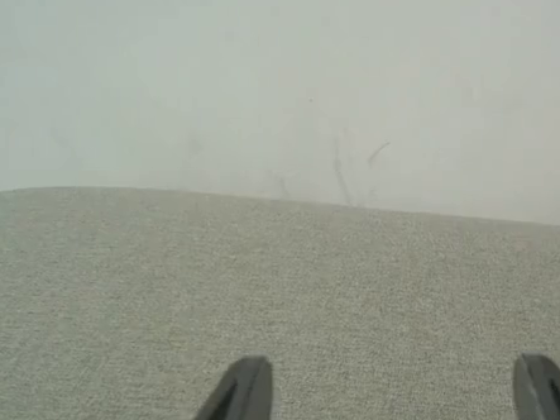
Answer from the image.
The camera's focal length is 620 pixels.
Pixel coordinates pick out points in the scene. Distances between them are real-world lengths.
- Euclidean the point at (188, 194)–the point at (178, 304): 7.5 in.
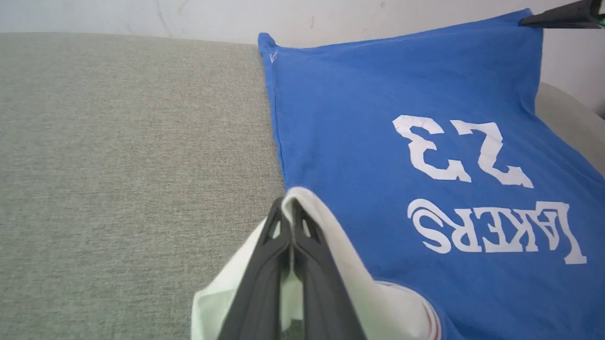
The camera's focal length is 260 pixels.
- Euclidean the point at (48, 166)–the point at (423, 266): 10.2 in.
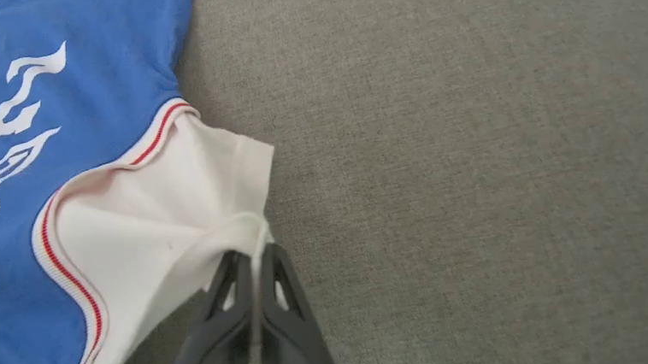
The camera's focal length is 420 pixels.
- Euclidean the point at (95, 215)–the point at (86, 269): 0.9 in.
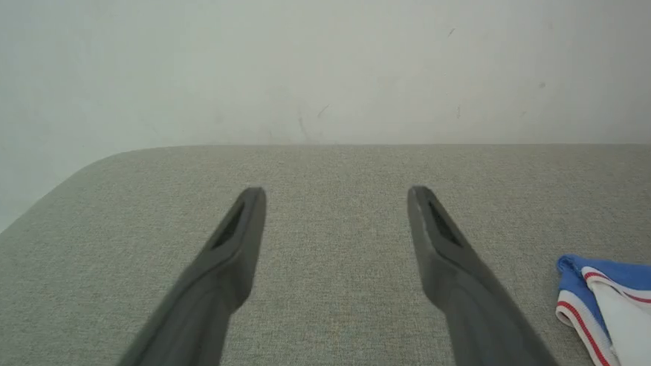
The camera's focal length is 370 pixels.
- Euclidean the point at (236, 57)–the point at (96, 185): 10.7 in.
